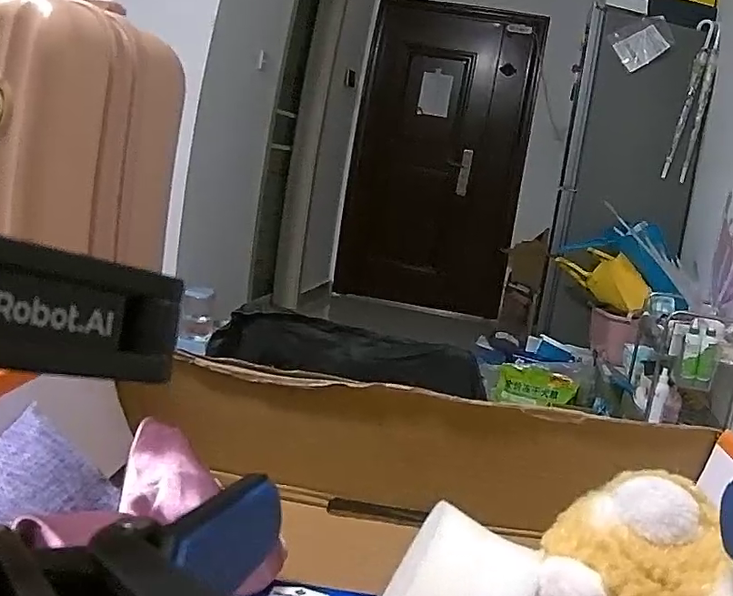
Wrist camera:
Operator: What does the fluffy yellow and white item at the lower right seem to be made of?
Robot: It seems to be made of soft plush fabric.
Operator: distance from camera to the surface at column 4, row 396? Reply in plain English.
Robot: About 0.24 metres from the camera.
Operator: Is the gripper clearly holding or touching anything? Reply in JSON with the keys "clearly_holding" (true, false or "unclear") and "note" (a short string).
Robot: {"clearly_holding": "unclear", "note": "A pink cloth-like item is right by the dark gripper parts at the lower left, but it isn't clear whether it is gripped."}
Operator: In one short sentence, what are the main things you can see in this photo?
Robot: There is a suitcase, a door, a cardboard box, a fluffy yellow and white toy, a pink item, a hanging umbrella, a long black bag-like bundle and assorted household items.
